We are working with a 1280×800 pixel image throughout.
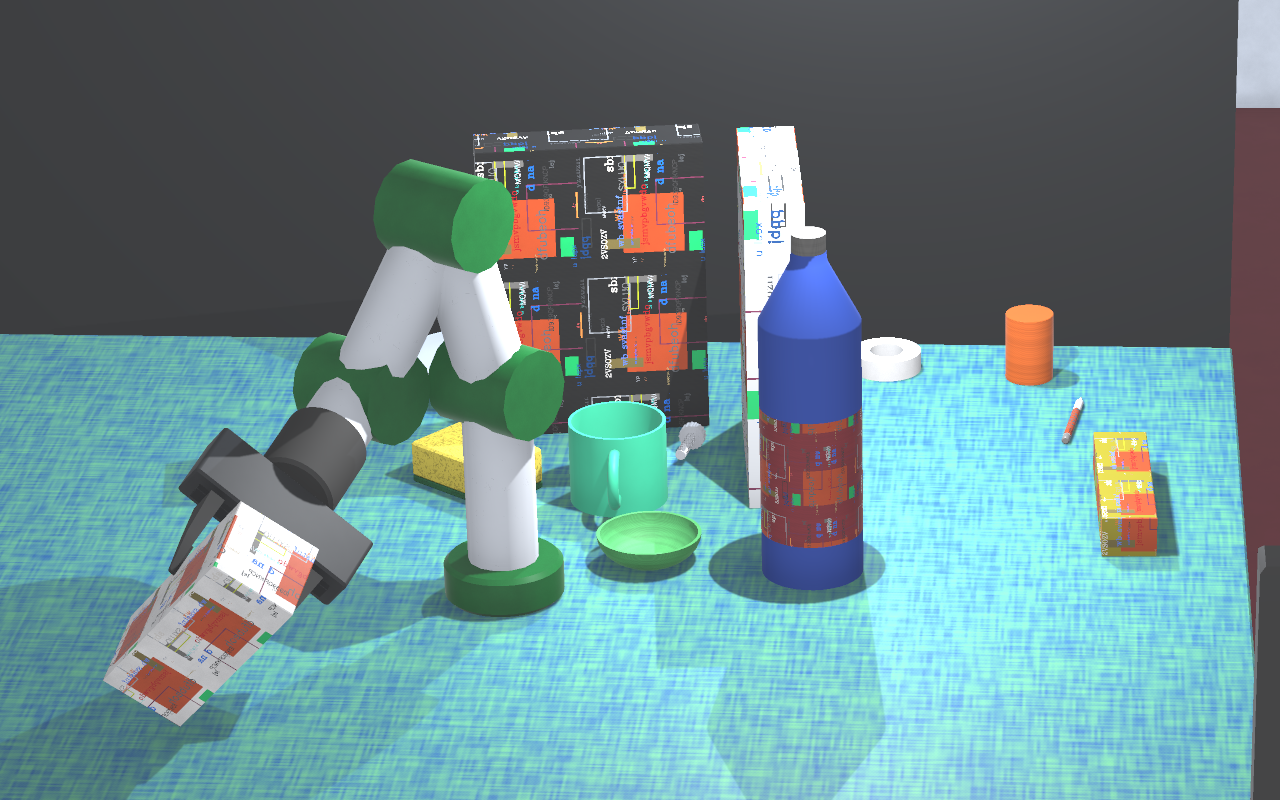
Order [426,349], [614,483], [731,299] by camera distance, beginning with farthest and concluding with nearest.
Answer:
[731,299]
[426,349]
[614,483]

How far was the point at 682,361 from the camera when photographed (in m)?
3.99

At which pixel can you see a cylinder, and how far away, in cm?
(1029,345), 407.2 cm

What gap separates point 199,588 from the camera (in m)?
3.32

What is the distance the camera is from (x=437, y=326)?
4603mm

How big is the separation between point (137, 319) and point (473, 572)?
108.7 centimetres

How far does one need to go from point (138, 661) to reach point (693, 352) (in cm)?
78.2

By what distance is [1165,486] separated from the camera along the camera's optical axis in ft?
12.67

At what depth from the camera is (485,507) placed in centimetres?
363.3

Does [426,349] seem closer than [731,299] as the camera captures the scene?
Yes

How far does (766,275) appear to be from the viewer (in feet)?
12.32

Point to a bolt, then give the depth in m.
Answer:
[690, 439], 3.952 m

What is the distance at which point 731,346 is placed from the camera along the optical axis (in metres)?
4.20

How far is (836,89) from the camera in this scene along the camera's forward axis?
14.617 ft

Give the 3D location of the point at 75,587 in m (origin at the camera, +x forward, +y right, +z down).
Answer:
(3.730, -0.490, 0.163)

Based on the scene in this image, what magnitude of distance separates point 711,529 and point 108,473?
576mm

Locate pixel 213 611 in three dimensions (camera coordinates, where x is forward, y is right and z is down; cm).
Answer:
(333.4, -33.1, 16.4)

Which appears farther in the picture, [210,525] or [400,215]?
[210,525]

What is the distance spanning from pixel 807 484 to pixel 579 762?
1.235 feet
